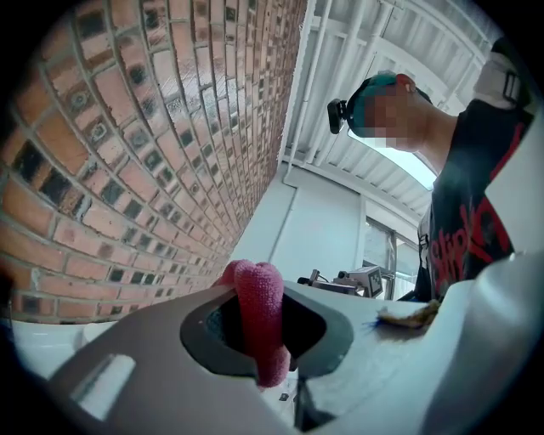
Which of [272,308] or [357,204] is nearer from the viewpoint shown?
[272,308]

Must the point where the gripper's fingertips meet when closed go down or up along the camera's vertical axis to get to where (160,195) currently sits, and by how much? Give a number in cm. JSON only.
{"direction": "up", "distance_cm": 11.0}

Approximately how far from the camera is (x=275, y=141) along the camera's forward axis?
1.130 meters

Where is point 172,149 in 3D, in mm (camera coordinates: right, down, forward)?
(-277, -181, 269)

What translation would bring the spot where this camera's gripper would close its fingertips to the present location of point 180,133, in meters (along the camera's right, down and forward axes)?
(-0.266, -0.279, 0.160)

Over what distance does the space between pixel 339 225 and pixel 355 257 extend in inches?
17.15

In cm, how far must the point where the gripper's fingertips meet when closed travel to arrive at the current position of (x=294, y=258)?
123.8

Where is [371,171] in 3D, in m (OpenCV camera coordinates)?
(1.439, -0.655, 1.564)

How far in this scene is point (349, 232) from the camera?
1.463 meters

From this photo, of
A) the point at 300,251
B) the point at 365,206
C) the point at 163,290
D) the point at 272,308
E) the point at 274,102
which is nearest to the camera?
the point at 272,308

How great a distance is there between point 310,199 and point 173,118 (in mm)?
1571

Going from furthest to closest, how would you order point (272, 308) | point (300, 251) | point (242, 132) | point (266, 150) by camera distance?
point (300, 251)
point (266, 150)
point (242, 132)
point (272, 308)

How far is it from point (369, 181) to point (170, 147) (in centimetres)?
232.3

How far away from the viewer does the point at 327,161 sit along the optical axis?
1.803 m

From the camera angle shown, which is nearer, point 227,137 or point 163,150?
point 163,150

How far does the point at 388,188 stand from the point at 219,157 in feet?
7.697

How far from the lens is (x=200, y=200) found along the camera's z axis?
487 mm

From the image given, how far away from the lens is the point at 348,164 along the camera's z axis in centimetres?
167.3

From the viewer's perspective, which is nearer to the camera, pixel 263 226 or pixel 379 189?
pixel 263 226

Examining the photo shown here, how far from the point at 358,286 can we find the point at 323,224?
4.329 feet

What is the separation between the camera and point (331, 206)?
1.608m

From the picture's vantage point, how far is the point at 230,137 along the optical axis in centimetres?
49.5

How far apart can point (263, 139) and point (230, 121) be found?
0.438 m

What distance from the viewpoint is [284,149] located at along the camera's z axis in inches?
63.06

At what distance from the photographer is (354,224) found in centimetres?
152.2

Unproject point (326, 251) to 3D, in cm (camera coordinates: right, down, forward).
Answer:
(58.1, 40.4, 132.8)

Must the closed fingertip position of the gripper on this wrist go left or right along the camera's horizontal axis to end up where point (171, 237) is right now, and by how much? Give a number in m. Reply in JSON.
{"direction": "left", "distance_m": 0.383}
